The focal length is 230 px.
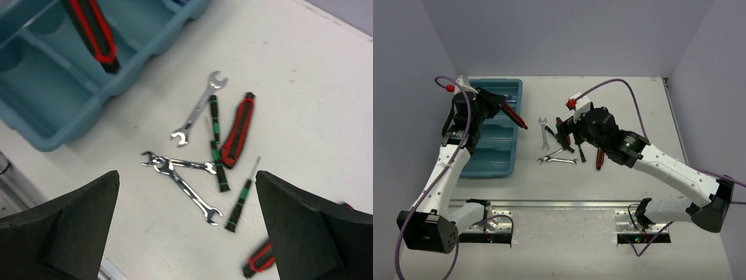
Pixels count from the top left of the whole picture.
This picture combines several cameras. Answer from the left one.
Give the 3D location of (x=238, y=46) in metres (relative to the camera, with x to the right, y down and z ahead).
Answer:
(0.109, -0.210, 0.506)

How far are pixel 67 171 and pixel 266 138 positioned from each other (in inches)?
15.16

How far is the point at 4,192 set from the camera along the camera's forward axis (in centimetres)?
41.9

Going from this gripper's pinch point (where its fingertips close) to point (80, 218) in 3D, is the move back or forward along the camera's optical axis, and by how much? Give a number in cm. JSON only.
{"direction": "back", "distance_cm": 5.1}

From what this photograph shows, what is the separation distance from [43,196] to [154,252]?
232 millimetres

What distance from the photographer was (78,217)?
9.5cm

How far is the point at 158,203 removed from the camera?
1.348 feet

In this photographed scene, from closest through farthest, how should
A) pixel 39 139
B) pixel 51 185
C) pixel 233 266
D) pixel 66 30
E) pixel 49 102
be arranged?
1. pixel 39 139
2. pixel 233 266
3. pixel 51 185
4. pixel 49 102
5. pixel 66 30

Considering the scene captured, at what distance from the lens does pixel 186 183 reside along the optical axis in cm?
41.9

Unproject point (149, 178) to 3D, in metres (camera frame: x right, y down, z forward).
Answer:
(-0.073, 0.069, 0.424)

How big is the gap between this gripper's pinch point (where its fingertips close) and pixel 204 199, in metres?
0.277

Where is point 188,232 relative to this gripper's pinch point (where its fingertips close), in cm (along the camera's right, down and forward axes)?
(0.1, 13.4, 24.7)

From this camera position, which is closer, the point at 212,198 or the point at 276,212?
the point at 276,212

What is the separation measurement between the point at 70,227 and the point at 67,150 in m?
0.403

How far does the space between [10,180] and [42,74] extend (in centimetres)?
22.3

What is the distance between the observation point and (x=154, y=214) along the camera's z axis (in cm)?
40.6

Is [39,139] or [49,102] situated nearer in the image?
[39,139]

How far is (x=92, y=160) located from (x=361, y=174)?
50.3 centimetres

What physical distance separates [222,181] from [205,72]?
233 millimetres

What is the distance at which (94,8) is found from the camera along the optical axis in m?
0.218

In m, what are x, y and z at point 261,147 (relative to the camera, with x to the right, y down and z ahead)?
(0.139, 0.011, 0.438)

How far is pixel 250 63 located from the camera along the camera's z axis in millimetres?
492

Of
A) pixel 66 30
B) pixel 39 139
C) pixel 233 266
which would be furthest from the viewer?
pixel 66 30

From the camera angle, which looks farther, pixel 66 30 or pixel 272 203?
pixel 66 30

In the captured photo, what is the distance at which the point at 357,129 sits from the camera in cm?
44.6

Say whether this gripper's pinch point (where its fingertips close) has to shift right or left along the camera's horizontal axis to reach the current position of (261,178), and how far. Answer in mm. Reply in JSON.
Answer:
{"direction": "right", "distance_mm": 46}

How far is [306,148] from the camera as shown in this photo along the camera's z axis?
0.435 metres
